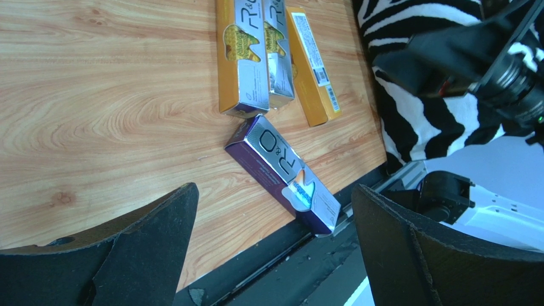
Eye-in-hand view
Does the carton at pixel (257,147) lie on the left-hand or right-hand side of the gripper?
Easy: left.
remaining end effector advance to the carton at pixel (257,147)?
Roughly 5.0 in ahead of the tips.
